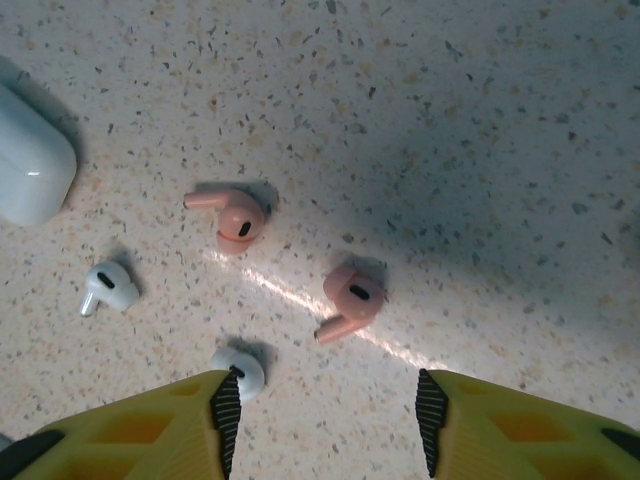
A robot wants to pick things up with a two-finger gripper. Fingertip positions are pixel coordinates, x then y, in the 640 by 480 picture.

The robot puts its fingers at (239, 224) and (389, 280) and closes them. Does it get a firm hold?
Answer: No

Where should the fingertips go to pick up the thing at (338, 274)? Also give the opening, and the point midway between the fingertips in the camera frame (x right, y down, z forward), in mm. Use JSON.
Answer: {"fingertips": [[326, 323], [388, 247]], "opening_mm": 36, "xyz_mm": [12, 15, 135]}

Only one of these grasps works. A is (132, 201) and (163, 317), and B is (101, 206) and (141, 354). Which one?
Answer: B

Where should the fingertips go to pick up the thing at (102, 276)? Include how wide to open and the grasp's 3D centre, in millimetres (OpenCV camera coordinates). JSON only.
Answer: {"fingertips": [[104, 226], [138, 336]], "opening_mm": 49, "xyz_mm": [-84, 16, 164]}

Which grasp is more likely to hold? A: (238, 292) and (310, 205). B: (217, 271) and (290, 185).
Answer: B

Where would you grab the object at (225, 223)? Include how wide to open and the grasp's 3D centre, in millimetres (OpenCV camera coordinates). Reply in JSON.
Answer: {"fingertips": [[194, 270], [289, 154]], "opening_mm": 60, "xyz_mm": [-30, -10, 142]}

